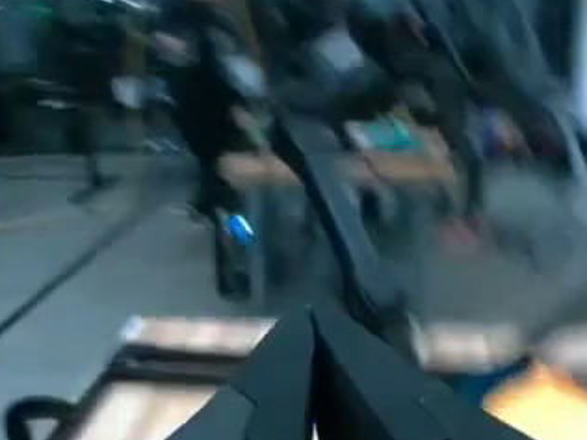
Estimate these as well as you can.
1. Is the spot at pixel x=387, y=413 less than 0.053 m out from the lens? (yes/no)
no
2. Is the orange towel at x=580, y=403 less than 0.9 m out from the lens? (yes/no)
yes
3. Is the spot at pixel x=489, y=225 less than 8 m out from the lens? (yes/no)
yes
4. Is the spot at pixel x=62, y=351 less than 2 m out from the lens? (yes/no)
no
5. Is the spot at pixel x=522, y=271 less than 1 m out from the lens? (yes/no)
no
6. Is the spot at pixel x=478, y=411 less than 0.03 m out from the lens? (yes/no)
no
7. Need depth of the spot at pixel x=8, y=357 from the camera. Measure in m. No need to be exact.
2.5 m
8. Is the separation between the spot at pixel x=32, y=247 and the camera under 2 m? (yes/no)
no
